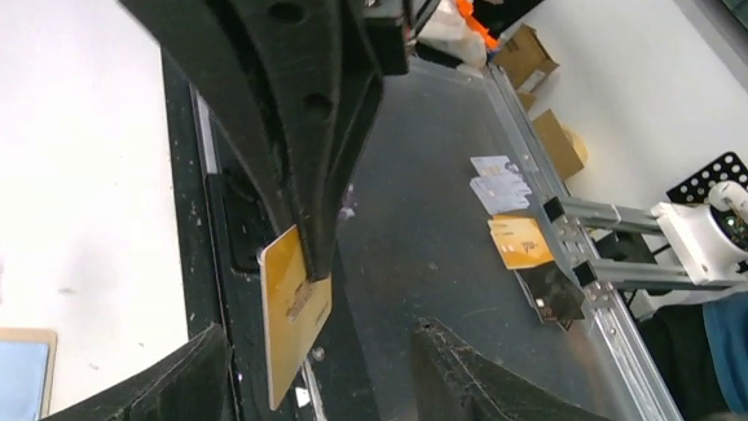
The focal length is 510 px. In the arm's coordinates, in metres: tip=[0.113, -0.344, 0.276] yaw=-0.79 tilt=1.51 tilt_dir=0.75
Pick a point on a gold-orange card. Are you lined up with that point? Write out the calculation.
Gold-orange card: at (295, 302)
Spot straight below the gripper: (285, 368)
Offset right in the picture ~ 0.001 m
Offset up in the picture ~ 0.023 m
Picture right, in the arm's axes = (cos(yaw), sin(yaw)) = (cos(-0.79), sin(-0.79)) = (0.704, -0.710)
Picture up, in the arm's axes = (-sin(yaw), cos(yaw)) = (0.710, 0.704)
Move = offset right * picture right + offset up * picture up = 0.001 * (0.704, -0.710) + 0.023 * (0.710, 0.704) = (0.017, 0.015) m
Target = tip + move = (0.113, -0.344) + (0.017, 0.015) = (0.130, -0.329) m
Distance to move = sqrt(0.017**2 + 0.015**2) = 0.023 m
Lined up (within 0.02 m)? 0.023 >= 0.02, so no
